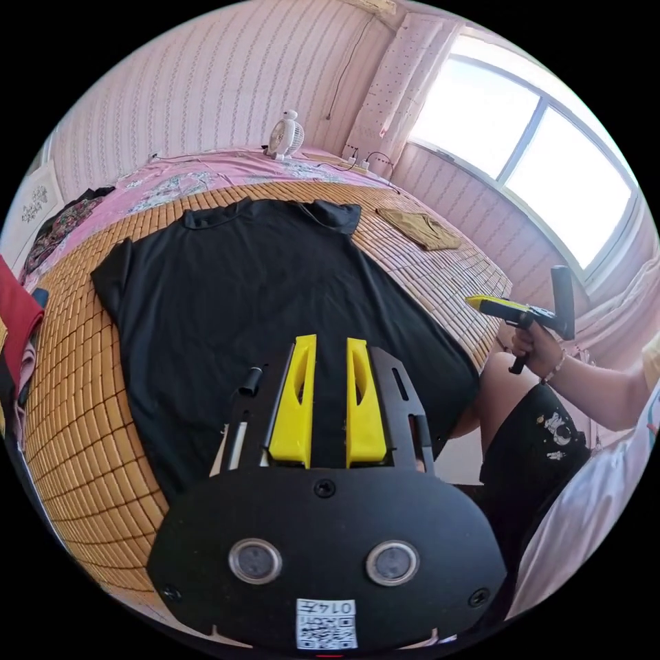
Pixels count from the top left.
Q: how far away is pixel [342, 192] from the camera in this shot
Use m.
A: The camera is 0.701 m from pixel [342, 192].
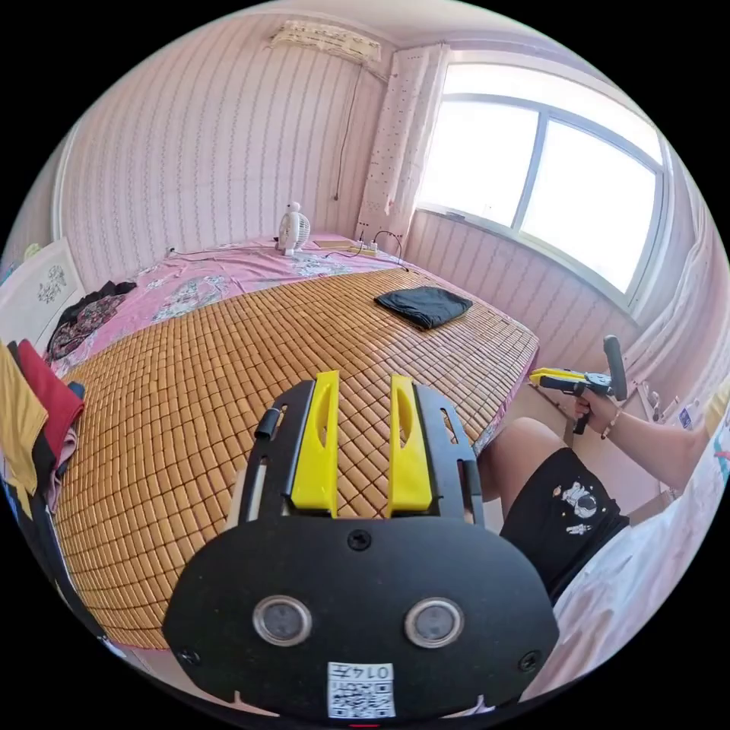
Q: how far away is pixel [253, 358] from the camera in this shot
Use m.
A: The camera is 0.526 m from pixel [253, 358].
